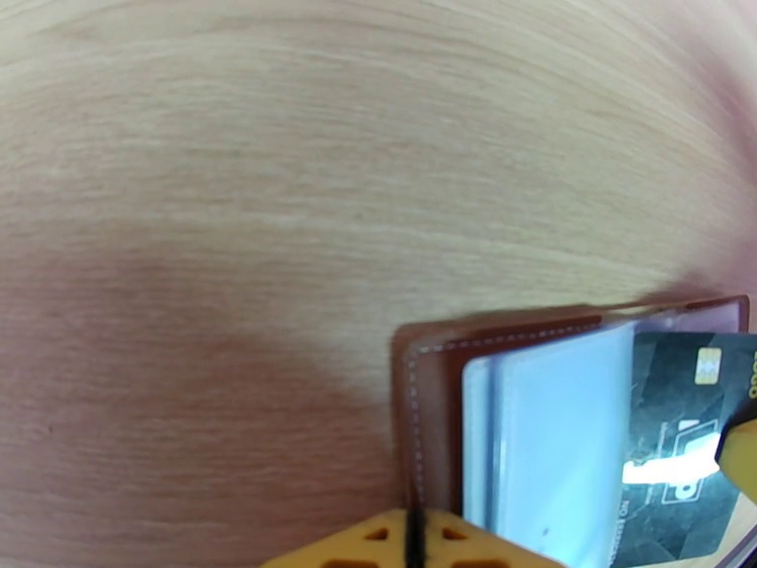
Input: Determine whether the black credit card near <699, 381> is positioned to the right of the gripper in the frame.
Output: Yes.
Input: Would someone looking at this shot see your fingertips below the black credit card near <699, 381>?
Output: Yes.
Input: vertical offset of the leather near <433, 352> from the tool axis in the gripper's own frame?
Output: Up by 3.5cm.
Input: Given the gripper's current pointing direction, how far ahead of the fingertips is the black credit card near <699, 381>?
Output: Around 2.6cm.
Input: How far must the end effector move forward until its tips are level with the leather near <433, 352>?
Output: Around 2.0cm.
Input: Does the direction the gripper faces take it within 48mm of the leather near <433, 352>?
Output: Yes.
